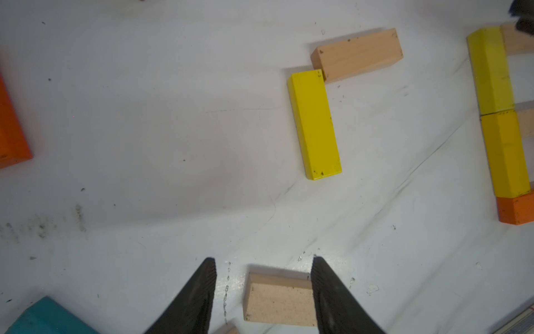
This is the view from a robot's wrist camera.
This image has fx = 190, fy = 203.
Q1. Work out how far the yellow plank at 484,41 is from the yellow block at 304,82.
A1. approx. 0.218m

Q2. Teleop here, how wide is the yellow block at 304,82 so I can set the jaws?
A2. approx. 0.032m

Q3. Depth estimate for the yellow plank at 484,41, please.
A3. approx. 0.203m

